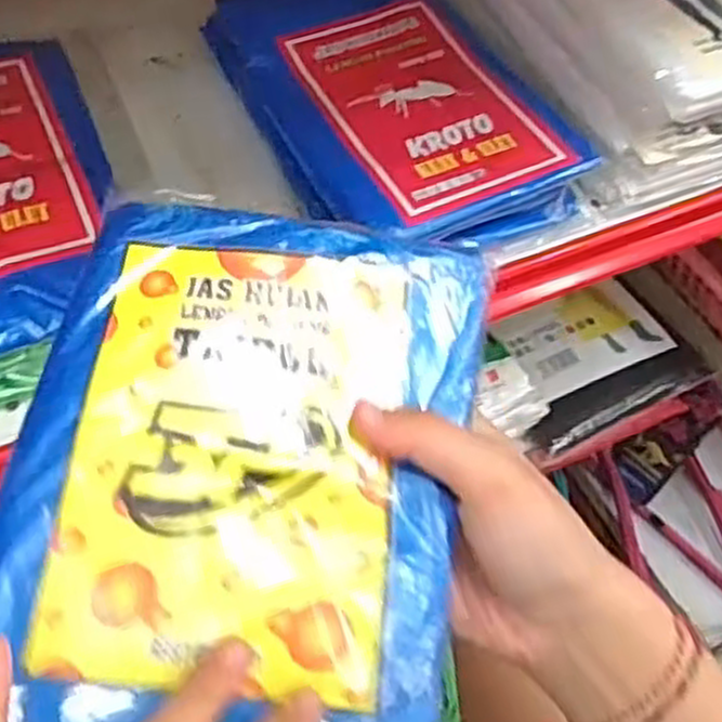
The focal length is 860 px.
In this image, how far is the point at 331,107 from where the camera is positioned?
432mm

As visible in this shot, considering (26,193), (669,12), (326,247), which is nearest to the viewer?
(326,247)

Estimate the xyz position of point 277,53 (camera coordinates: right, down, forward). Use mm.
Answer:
(-45, -167, 448)

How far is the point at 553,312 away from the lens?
76.3cm

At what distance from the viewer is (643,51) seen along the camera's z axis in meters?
0.40

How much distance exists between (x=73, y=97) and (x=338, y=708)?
0.31 metres

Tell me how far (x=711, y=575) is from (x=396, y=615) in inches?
35.46

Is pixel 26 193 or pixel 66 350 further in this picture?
pixel 26 193

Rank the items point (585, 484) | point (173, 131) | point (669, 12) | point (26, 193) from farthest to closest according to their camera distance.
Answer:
1. point (585, 484)
2. point (173, 131)
3. point (669, 12)
4. point (26, 193)

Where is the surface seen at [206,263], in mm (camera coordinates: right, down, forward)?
(-56, -36, 309)

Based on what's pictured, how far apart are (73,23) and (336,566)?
1.314 feet

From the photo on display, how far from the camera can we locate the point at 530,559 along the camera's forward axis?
0.935ft

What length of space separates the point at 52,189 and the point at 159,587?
188 millimetres

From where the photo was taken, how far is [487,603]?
30.8 cm

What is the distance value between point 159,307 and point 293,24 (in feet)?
0.76

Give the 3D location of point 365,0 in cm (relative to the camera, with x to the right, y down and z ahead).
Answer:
(0.3, -20.9, 47.4)

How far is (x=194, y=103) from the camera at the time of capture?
47.0 cm

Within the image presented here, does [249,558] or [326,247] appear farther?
[326,247]

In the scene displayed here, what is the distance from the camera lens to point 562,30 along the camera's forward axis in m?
0.44

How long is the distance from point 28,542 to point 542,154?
28.8 cm

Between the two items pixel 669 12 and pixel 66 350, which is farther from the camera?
pixel 669 12

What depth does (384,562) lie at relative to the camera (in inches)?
11.16

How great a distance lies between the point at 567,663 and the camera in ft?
1.01
